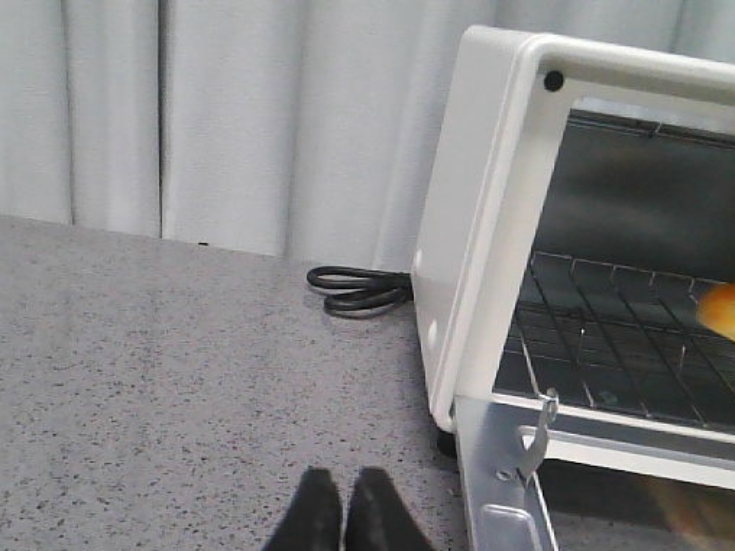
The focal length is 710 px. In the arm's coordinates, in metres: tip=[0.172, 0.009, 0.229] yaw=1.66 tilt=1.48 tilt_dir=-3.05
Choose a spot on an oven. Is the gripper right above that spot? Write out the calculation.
Oven: at (470, 259)
Going straight down, the gripper lands: below the picture
Error right in the picture: about 0.058 m
Error up in the picture: about 0.204 m
Picture right, in the arm's axes = (cos(yaw), sin(yaw)) = (cos(1.66), sin(1.66)) = (-0.089, 0.996)
Picture up, in the arm's axes = (-sin(yaw), cos(yaw)) = (-0.996, -0.089)
Move = error right * picture right + error up * picture up = 0.058 * (-0.089, 0.996) + 0.204 * (-0.996, -0.089) = (-0.208, 0.040) m
Goal = tip + move = (0.172, 0.009) + (-0.208, 0.040) = (-0.036, 0.049) m
Distance to move = sqrt((-0.208)^2 + 0.040^2) = 0.212 m
Lined up (within 0.02 m)? 0.212 >= 0.02, so no
